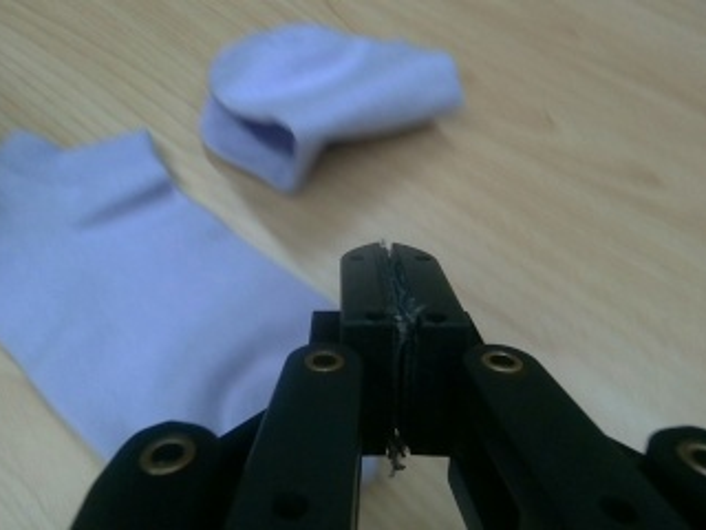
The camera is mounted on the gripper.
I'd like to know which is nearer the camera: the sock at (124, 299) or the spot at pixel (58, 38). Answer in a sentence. The sock at (124, 299) is the nearer one.
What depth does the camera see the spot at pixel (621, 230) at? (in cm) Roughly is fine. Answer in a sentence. It's 19 centimetres away.
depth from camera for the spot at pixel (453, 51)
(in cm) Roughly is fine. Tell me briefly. About 24 centimetres.
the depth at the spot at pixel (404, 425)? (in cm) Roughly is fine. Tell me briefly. Depth: 8 centimetres.
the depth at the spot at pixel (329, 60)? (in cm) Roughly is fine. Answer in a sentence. I'd estimate 19 centimetres.
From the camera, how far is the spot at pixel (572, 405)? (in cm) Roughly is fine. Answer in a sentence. The depth is 6 centimetres.
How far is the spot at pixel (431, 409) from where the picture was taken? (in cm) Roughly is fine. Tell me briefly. About 8 centimetres from the camera.
